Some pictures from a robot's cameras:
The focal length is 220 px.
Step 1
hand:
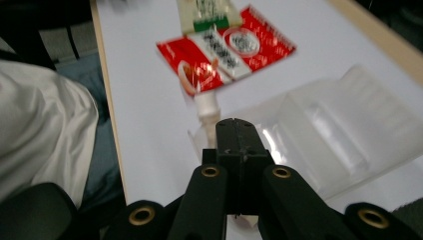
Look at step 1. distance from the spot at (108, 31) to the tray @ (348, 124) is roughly 20.1 inches
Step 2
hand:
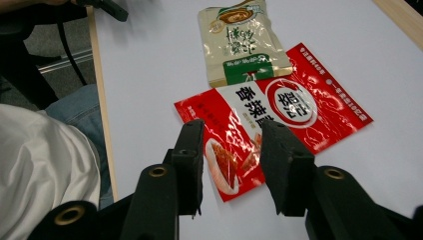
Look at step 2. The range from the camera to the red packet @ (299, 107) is 12.3 inches.
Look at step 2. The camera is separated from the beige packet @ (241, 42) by 14.3 inches.
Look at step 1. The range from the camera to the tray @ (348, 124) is 12.8 inches.
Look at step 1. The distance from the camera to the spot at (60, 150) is 16.4 inches.
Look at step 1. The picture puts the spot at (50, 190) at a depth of 11.3 inches.
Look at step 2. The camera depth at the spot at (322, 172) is 2.7 inches.
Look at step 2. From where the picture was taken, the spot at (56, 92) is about 45.7 inches away.
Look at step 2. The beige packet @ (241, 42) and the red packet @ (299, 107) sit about 5.7 inches from each other.
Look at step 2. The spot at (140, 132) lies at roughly 12.5 inches from the camera.
